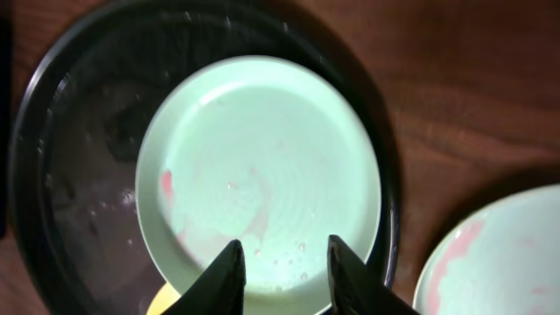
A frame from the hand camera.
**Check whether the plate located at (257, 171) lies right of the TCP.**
nope

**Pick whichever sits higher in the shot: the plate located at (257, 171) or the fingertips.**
the plate located at (257, 171)

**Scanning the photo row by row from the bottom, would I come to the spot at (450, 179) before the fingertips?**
nope

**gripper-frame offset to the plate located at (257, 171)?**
left: 16 mm, down: 33 mm and forward: 126 mm

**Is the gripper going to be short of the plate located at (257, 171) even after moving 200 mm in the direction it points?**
nope

